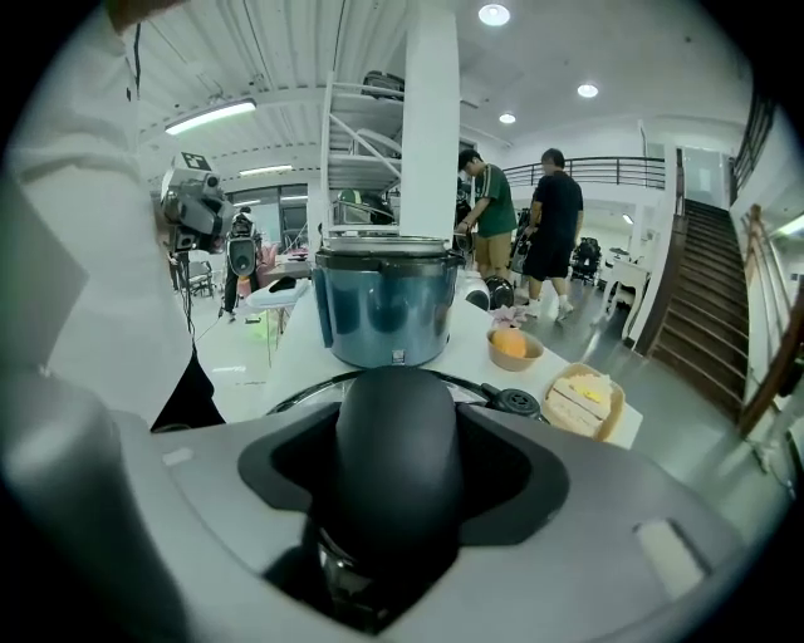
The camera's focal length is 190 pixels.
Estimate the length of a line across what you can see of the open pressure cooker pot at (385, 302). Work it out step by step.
True size ~ 20.9 cm
Opposite edges: (317, 302), (452, 302)
Size in the image = 452 - 317 = 135 px
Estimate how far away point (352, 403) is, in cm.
9.7
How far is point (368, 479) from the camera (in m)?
0.066
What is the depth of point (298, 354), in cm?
36.5
